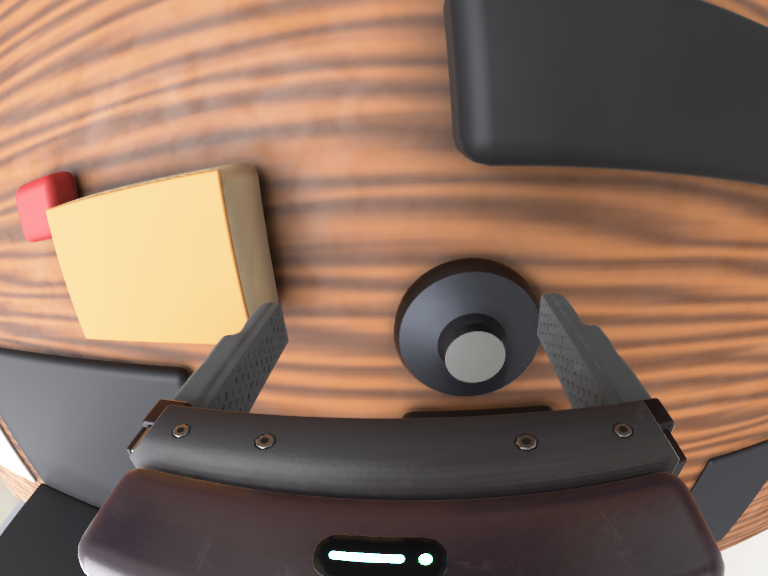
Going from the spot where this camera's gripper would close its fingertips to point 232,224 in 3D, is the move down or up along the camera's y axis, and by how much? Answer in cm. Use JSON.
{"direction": "up", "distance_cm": 4.6}

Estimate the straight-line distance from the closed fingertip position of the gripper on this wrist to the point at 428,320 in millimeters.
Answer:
72

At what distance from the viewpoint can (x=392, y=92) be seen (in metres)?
0.199

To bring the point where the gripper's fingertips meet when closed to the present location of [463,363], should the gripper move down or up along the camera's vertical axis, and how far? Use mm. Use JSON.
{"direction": "down", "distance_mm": 31}

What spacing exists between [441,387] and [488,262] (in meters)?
0.090

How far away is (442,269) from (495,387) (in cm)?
9.2

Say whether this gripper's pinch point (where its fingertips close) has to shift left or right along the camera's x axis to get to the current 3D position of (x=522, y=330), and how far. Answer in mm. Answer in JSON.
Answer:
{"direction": "right", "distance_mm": 75}

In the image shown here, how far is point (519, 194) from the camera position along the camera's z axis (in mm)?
215

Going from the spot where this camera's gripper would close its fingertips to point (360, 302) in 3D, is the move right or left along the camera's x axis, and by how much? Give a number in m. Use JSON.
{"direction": "left", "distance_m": 0.026}

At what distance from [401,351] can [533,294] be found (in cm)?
9.1

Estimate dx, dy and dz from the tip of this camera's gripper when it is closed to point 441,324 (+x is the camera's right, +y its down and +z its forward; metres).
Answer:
(0.024, 0.009, 0.068)

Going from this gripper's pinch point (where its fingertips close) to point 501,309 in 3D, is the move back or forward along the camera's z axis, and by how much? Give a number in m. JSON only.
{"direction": "forward", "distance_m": 0.062}

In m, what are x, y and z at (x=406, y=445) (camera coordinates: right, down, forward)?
(0.004, 0.029, 0.068)

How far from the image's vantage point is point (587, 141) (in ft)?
0.476

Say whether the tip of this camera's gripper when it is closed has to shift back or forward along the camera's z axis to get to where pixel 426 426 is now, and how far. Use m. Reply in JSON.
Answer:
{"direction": "back", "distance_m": 0.091}

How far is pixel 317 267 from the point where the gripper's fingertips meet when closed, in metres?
0.101

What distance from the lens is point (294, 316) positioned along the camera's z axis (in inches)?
10.24

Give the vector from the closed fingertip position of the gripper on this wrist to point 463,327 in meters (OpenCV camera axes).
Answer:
(0.035, 0.010, 0.058)

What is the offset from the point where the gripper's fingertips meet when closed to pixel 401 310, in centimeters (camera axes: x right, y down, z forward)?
(0.0, 0.1, 7.6)

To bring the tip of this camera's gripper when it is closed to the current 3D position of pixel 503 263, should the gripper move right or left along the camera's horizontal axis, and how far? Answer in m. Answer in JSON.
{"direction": "right", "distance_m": 0.063}
